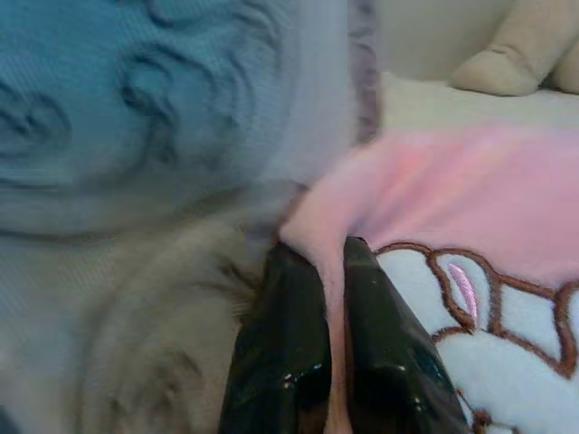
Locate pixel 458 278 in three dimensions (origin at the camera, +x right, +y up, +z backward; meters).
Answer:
(0.042, -0.015, -0.093)

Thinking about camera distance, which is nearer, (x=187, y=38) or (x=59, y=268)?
(x=187, y=38)

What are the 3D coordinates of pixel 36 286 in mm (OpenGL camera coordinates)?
(-64, -17, -92)

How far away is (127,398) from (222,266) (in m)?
0.04

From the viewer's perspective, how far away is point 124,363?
93mm

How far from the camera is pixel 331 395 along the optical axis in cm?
6.6

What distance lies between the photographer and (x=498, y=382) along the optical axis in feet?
0.24

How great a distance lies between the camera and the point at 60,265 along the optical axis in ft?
0.31

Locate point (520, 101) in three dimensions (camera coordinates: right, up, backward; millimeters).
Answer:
(529, 273, -852)

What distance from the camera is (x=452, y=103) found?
2.772ft

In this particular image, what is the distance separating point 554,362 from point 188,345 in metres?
0.08

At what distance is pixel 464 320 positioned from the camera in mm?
85

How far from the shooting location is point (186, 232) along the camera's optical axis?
0.330 ft

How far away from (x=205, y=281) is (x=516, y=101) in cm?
97.6

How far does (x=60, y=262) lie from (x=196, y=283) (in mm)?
35

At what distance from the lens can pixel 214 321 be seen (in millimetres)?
88

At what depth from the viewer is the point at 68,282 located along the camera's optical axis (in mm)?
94

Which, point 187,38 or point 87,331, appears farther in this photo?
point 87,331

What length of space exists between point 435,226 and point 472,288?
0.02m
